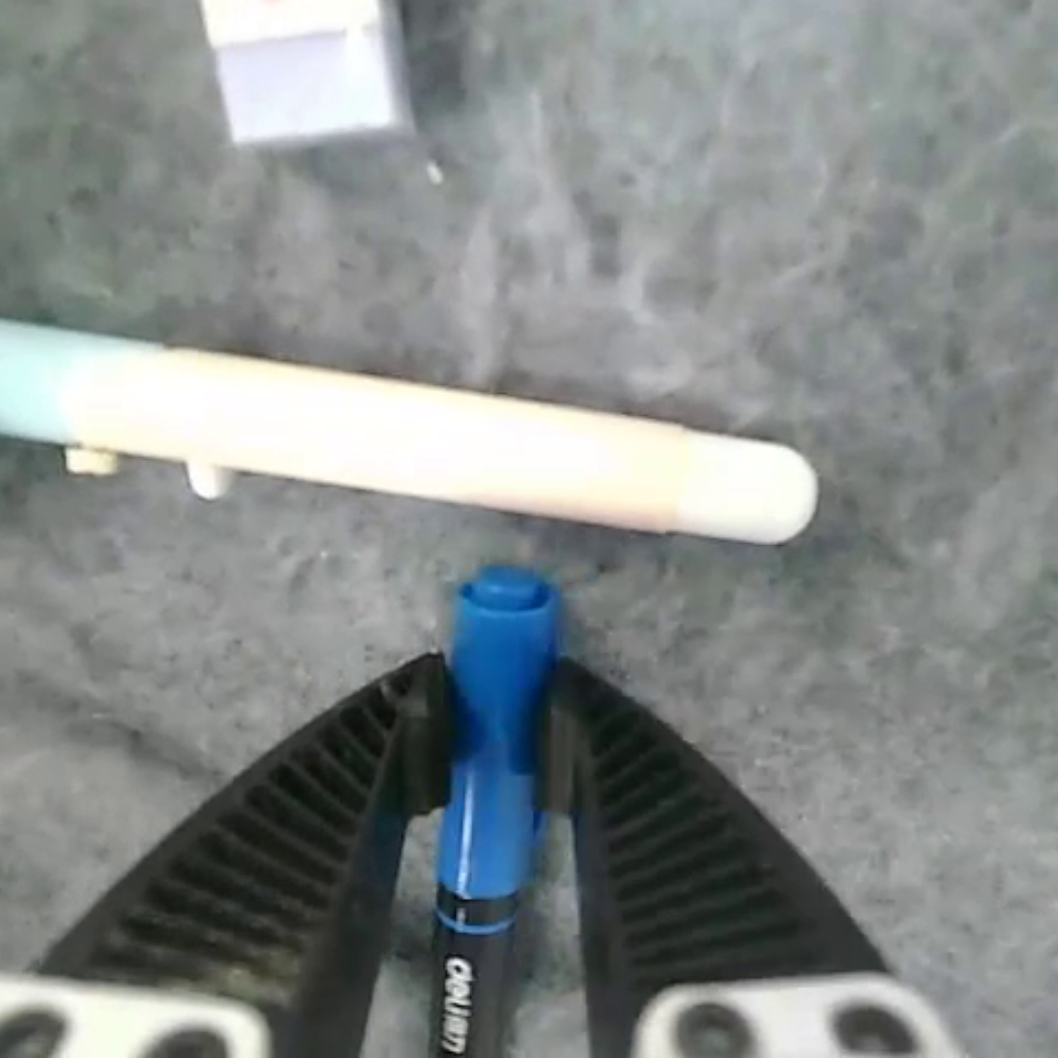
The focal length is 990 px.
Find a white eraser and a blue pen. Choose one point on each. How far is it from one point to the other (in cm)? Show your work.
White eraser: pixel (305, 56), depth ≈ 9.8 cm
Blue pen: pixel (497, 662), depth ≈ 11.8 cm
Offset across the image ≈ 6.5 cm
Depth offset = 11.8 - 9.8 = 2.0 cm
Total distance = √(offset across the image² + depth offset²) = √(6.5² + 2.0²) = 6.8 cm
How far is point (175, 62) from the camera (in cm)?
10.5
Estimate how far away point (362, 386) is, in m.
0.111
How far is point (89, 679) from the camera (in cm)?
12.9
